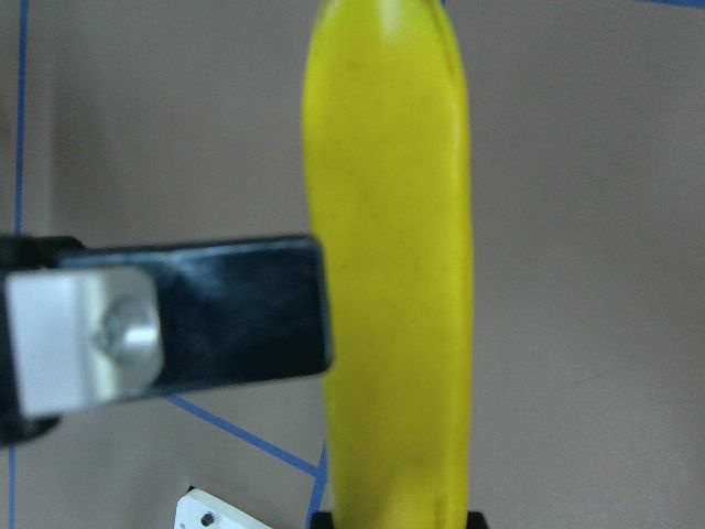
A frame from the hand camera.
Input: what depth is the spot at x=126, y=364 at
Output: 6.5 cm.
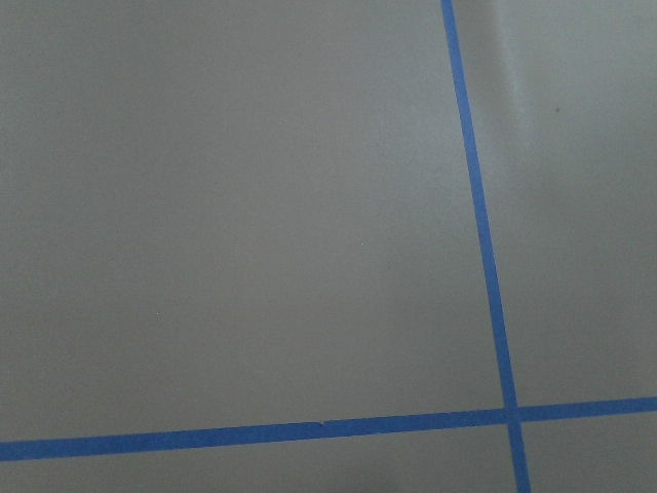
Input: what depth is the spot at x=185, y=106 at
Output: 34.6 cm.
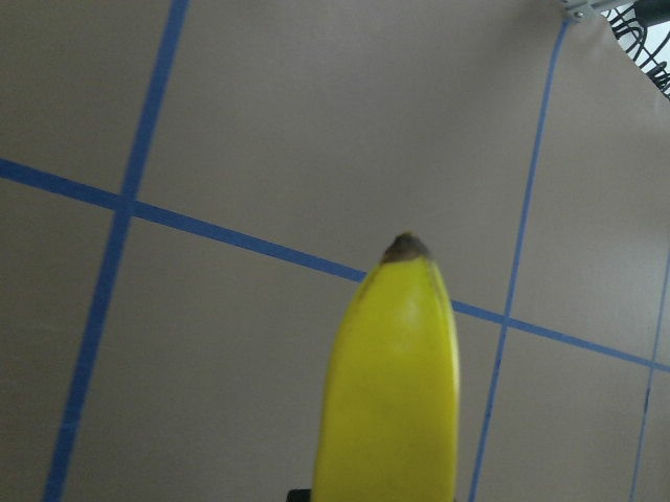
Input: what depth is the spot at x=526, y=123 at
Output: 53.2 cm.
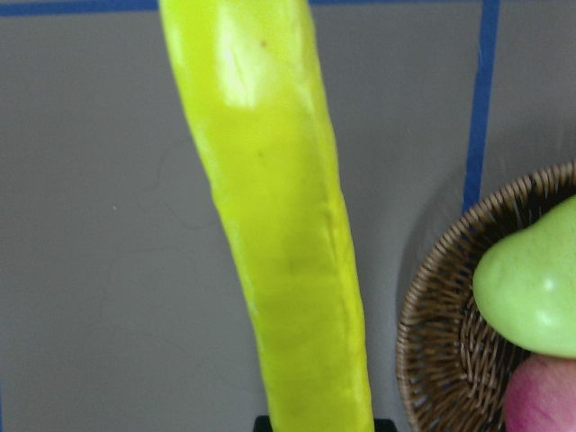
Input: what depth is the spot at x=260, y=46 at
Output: 11.9 cm.
